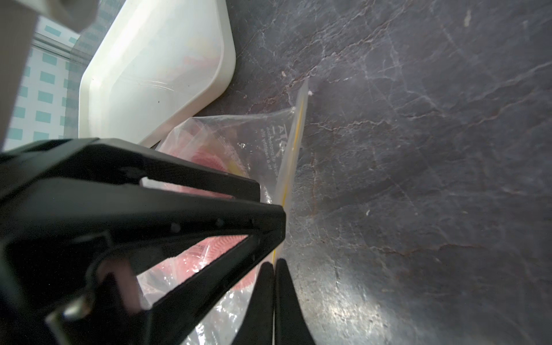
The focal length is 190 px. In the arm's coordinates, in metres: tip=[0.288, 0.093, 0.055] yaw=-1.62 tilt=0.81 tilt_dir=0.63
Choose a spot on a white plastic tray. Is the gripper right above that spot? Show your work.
White plastic tray: pixel (159, 68)
Where the gripper would land: (309, 253)
Error right in the picture: about -0.211 m
Error up in the picture: about 0.197 m
Picture right, in the arm's axes = (cos(yaw), sin(yaw)) = (cos(-1.62), sin(-1.62)) = (-0.049, -0.999)
Picture up, in the arm's axes = (-sin(yaw), cos(yaw)) = (0.999, -0.049)
Move = error right * picture right + error up * picture up = -0.211 * (-0.049, -0.999) + 0.197 * (0.999, -0.049) = (0.207, 0.201) m
New position = tip + move = (0.288, 0.093) + (0.207, 0.201) = (0.495, 0.294) m
Distance to move = sqrt(0.207^2 + 0.201^2) = 0.289 m
Lined up (within 0.02 m)? 0.289 >= 0.02, so no
